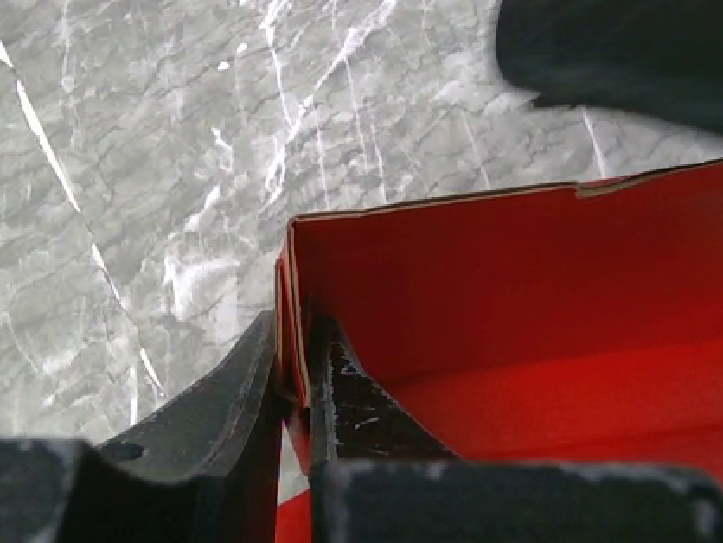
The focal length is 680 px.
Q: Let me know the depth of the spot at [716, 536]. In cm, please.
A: Approximately 3.3 cm.
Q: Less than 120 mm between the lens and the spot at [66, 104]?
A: No
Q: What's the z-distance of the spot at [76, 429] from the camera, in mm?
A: It's roughly 190 mm from the lens.
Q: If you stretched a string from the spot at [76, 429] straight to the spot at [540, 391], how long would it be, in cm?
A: Roughly 13.1 cm in a straight line.
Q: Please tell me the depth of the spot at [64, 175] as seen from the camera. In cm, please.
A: Somewhere near 22.4 cm.
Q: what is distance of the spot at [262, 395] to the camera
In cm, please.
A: 9.7 cm or so.
